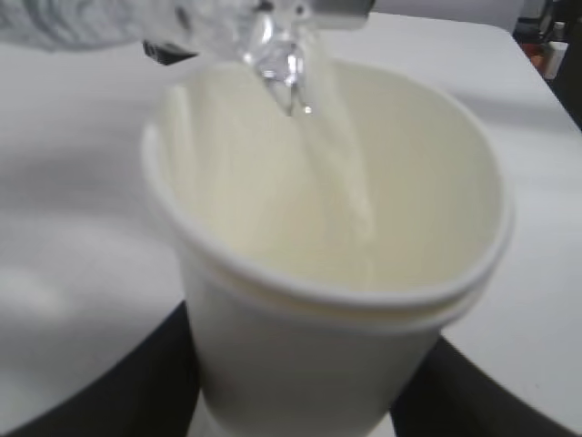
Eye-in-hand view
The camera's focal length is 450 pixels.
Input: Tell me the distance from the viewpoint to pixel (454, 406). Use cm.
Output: Seen from the camera, pixel (454, 406) lies at a depth of 7.6 cm.
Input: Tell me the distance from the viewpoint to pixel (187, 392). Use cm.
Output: Seen from the camera, pixel (187, 392) lies at a depth of 10.0 cm.
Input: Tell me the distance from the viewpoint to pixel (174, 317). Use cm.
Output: Seen from the camera, pixel (174, 317) lies at a depth of 10.5 cm.
